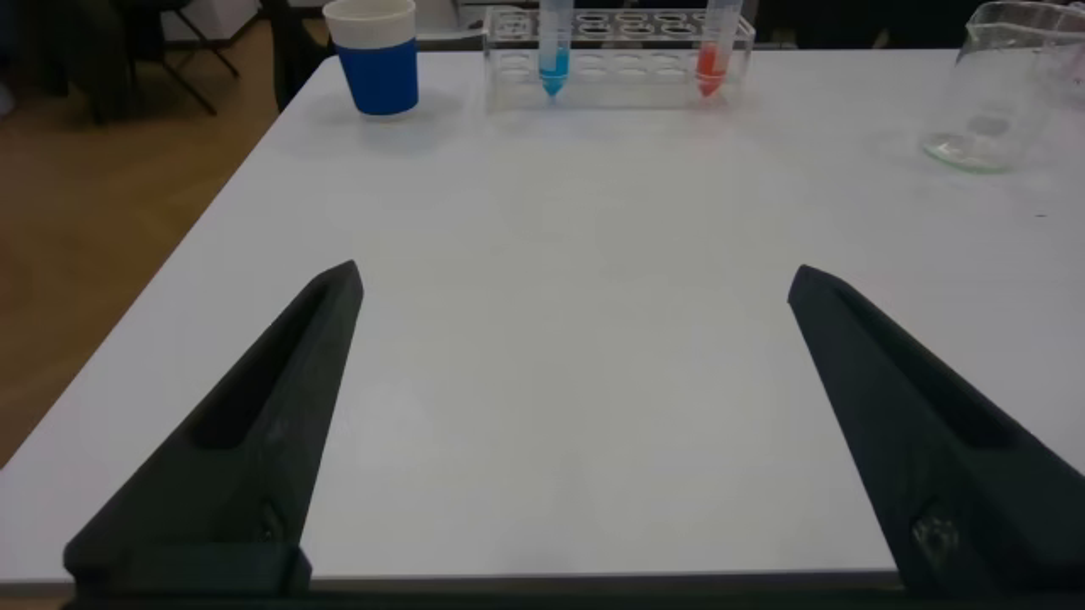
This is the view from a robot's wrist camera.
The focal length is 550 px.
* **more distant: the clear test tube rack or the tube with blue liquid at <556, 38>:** clear test tube rack
